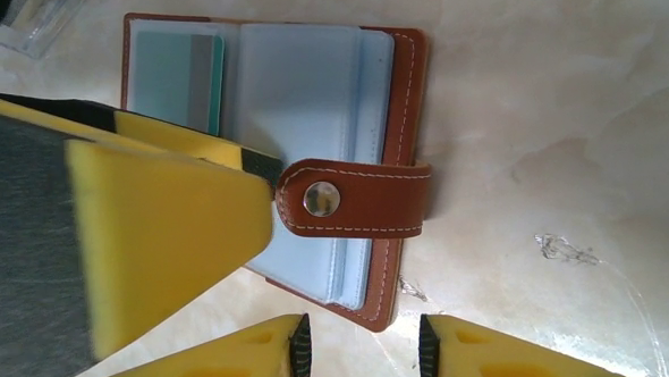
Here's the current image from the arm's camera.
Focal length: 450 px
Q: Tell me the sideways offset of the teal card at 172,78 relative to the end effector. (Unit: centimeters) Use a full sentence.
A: The lateral shift required before the jaws line up with the teal card at 172,78 is 8.3cm left.
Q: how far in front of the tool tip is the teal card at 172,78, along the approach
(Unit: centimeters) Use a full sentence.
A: The remaining forward travel before the fingers are even with the teal card at 172,78 is 12.4cm.
